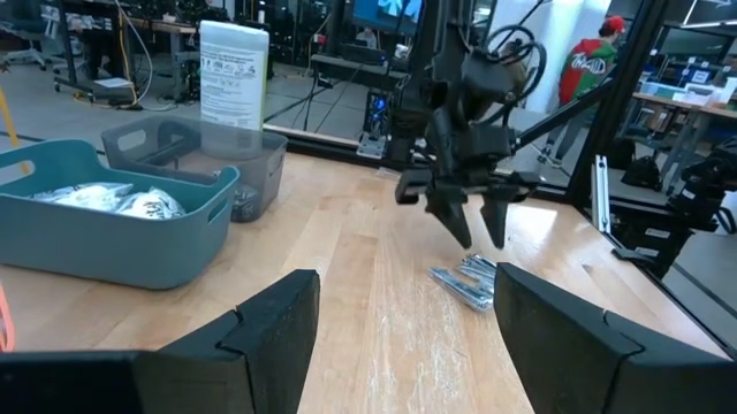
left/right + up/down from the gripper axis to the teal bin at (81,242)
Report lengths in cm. 24.2 to the left, 6.8 down
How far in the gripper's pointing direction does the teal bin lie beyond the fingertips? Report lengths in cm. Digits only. 17.1
